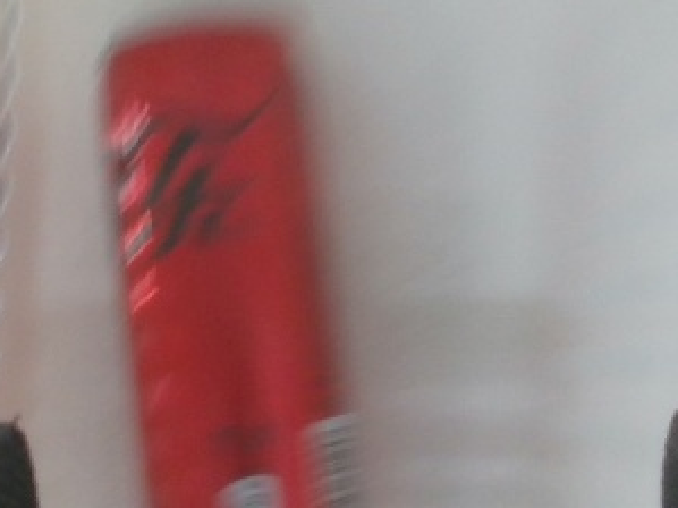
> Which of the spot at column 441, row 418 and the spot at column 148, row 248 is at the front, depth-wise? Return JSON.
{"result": "spot at column 148, row 248"}
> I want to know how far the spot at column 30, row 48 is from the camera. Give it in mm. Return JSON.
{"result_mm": 276}
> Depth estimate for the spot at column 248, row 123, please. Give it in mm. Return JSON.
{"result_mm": 229}
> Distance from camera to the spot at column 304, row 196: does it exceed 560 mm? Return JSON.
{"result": false}
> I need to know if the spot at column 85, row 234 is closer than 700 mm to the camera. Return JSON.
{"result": true}
